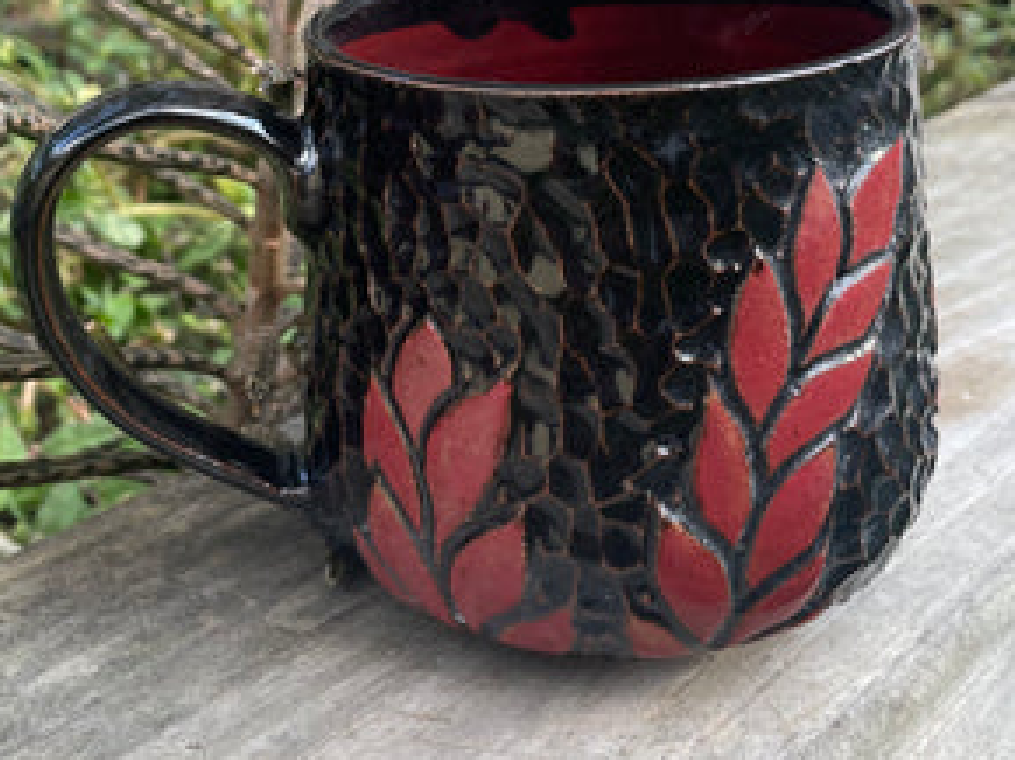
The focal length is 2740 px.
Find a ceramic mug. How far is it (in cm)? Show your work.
Position in the image: (575, 292)
Endpoints: (15, 243), (932, 327)
Size in pixels = sqrt((932 - 15)**2 + (327 - 243)**2) = 921 px
Actual size ~ 11.7 cm
Distance = focal length * actual size / size in pixels = 2740 * 11.7 / 921 = 34.8 cm
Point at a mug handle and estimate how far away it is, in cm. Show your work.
Position in the image: (68, 320)
Endpoints: (138, 85), (183, 464)
Size in pixels = sqrt((183 - 138)**2 + (464 - 85)**2) = 382 px
Actual size ~ 5.1 cm
Distance = focal length * actual size / size in pixels = 2740 * 5.1 / 382 = 36.6 cm
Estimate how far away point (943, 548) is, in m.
0.39
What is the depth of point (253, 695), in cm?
35.9
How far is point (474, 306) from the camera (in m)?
0.34
